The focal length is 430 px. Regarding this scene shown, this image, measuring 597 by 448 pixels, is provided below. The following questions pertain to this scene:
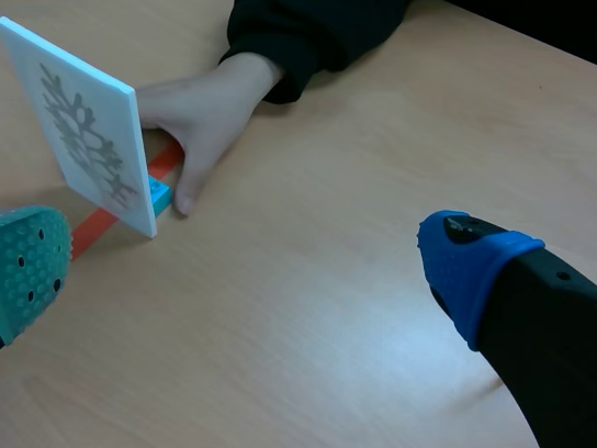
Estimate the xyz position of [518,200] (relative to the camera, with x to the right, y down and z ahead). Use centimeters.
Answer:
(20.5, -2.2, 40.3)

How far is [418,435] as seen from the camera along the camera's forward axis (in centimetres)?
29.0

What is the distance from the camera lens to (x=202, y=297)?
1.055ft

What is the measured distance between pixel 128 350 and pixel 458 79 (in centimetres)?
43.2

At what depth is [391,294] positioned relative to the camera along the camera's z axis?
1.117 feet

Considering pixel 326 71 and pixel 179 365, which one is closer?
pixel 179 365

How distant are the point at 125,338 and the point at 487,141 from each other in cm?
38.1

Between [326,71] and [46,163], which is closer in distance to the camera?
[46,163]

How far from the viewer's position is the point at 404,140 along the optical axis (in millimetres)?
426

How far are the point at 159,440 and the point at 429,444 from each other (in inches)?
6.95

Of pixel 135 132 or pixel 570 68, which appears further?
pixel 570 68

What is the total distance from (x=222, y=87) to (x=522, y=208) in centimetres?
29.1

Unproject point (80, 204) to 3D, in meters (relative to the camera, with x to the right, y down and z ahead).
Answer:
(-0.180, -0.016, 0.348)

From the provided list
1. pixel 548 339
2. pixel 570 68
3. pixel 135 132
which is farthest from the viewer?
pixel 570 68

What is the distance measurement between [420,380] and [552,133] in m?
0.311

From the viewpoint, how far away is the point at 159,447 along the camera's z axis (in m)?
0.268

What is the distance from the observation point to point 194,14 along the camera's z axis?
0.492m

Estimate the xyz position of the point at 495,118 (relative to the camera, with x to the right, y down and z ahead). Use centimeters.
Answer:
(20.9, -11.3, 45.7)

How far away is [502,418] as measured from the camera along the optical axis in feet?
0.988

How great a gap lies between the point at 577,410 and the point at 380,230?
11.94 inches

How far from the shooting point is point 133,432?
0.271 meters

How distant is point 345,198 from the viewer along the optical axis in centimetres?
38.2

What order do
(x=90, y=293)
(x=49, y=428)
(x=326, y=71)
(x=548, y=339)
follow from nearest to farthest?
(x=548, y=339), (x=49, y=428), (x=90, y=293), (x=326, y=71)
